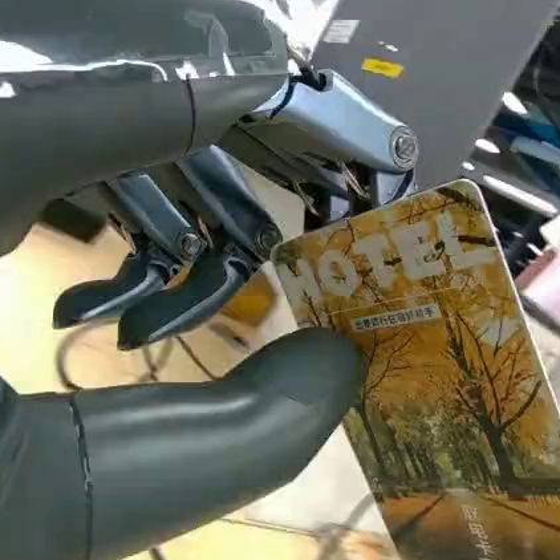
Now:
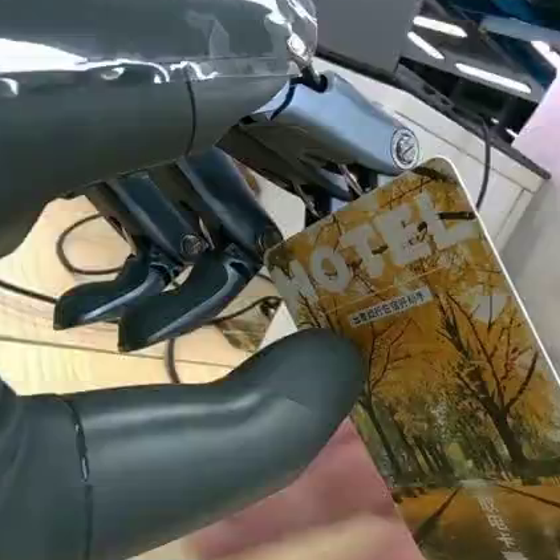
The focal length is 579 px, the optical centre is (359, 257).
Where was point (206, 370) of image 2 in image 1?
hidden
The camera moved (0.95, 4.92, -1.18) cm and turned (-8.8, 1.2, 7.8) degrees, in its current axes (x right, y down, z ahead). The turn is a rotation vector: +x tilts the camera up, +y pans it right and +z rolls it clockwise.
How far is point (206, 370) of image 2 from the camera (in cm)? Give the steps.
In image 1: hidden, so can't triangulate
Depth by eye ~ 42.0 cm
